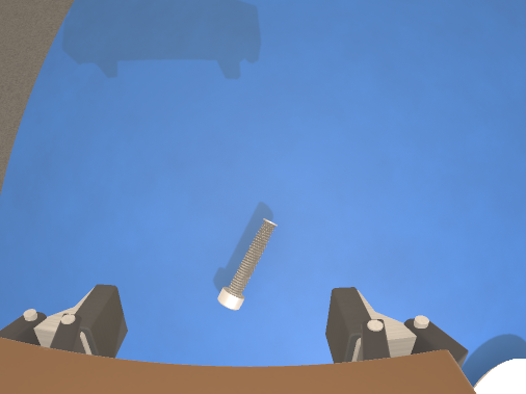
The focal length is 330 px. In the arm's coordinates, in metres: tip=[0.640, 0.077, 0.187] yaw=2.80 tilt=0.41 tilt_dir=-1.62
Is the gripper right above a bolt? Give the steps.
Bolt: at (246, 267)
Where the gripper would land: (262, 268)
Offset right in the image ≈ -0.009 m
Offset up in the image ≈ 0.002 m
Image right, in the arm's axes = (cos(yaw), sin(yaw)) = (cos(2.80), sin(2.80)) = (-0.942, 0.335)
Image up, in the arm's axes = (-sin(yaw), cos(yaw)) = (-0.335, -0.942)
Move = offset right × image right + offset up × image up = -0.009 × (-0.942, 0.335) + 0.002 × (-0.335, -0.942) = (0.008, -0.005) m
Goal = tip + move = (0.640, 0.077) + (0.008, -0.005) = (0.648, 0.072) m
Distance to move = √(0.008² + (-0.005)²) = 0.009 m
Lined up (within 0.02 m)? 0.009 < 0.02, so yes
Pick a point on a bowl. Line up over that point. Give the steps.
Bowl: at (509, 393)
Where the gripper would land: (262, 268)
Offset right in the image ≈ 0.240 m
Offset up in the image ≈ -0.131 m
Image right, in the arm's axes = (cos(yaw), sin(yaw)) = (cos(2.80), sin(2.80)) = (-0.942, 0.335)
Image up, in the arm's axes = (-sin(yaw), cos(yaw)) = (-0.335, -0.942)
Move = offset right × image right + offset up × image up = 0.240 × (-0.942, 0.335) + (-0.131) × (-0.335, -0.942) = (-0.182, 0.204) m
Goal = tip + move = (0.640, 0.077) + (-0.182, 0.204) = (0.458, 0.281) m
Distance to move = √((-0.182)² + 0.204²) = 0.273 m
Lined up before the move (within 0.02 m)? 0.273 ≥ 0.02, so no
